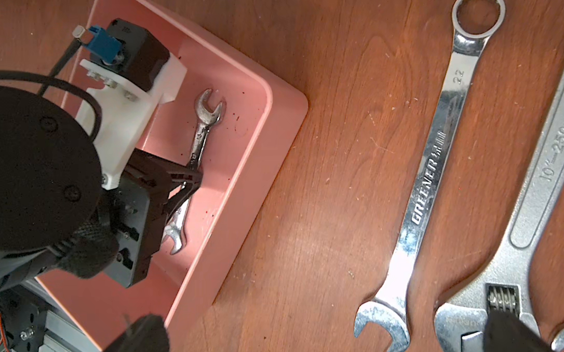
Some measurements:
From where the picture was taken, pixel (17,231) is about 6.0 inches away.
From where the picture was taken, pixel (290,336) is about 12.5 inches away.
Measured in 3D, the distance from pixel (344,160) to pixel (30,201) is 7.3 inches.
